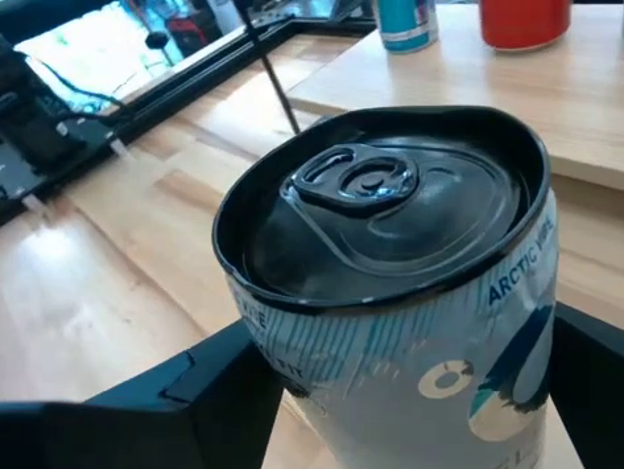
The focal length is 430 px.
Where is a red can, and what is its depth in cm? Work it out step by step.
Pixel: (521, 24)
Opposite edges: (482, 25), (569, 25)
Span in the image = 569 - 482 = 87 px
Actual span ≈ 6.2 cm
Depth = focal length × actual span / span in the image = 430 × 6.2 / 87 = 30.6 cm
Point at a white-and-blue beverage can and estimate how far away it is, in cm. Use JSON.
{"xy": [387, 243], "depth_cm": 7.2}
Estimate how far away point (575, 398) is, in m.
0.087
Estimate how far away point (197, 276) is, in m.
0.317
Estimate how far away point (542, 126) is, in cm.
25.4
